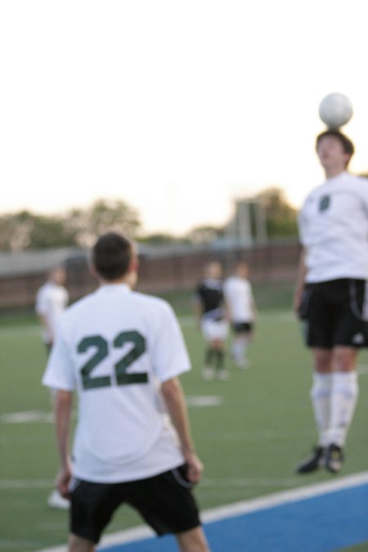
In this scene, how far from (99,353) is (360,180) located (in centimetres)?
324

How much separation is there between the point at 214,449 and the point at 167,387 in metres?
15.0

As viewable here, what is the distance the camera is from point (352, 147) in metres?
13.1

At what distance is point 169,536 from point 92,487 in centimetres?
602

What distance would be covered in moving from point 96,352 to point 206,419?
19978 millimetres

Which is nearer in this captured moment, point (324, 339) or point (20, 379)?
point (324, 339)

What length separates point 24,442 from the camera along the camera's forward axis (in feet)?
89.8

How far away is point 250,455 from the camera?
24.2 metres

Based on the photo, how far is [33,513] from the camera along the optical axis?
746 inches

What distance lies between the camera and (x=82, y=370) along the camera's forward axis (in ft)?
34.6

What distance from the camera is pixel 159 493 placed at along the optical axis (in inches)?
412

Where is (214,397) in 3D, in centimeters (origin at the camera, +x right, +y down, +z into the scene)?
(48, 188, 3584)

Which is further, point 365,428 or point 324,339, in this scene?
point 365,428

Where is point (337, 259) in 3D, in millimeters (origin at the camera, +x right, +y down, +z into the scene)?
(873, -93, 13141)

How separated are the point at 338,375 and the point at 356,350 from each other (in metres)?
0.18

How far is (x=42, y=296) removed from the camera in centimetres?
3362

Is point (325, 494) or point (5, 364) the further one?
point (5, 364)

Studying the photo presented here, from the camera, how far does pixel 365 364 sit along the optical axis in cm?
4597

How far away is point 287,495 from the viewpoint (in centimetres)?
1944

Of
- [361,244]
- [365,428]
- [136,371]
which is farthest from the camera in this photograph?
[365,428]

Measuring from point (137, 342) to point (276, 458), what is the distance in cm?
1331

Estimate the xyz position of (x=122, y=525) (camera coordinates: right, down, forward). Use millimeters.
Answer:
(-482, 1946, 18000)

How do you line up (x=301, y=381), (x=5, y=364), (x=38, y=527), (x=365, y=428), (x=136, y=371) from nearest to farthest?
(x=136, y=371) < (x=38, y=527) < (x=365, y=428) < (x=301, y=381) < (x=5, y=364)
